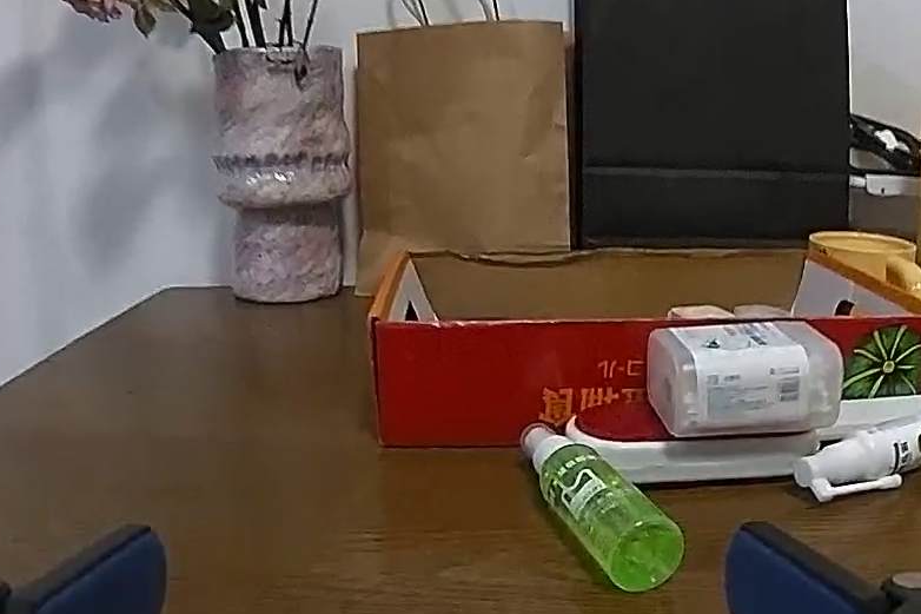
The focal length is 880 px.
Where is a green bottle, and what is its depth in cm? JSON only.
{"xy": [604, 512], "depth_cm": 33.3}
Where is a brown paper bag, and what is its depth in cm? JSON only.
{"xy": [462, 142], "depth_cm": 81.5}
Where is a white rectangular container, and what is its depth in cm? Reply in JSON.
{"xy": [742, 364], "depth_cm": 38.4}
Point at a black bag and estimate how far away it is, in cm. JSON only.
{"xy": [710, 106], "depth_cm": 74.7}
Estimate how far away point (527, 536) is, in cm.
36.9
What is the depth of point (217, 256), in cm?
92.7
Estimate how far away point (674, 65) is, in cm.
74.3
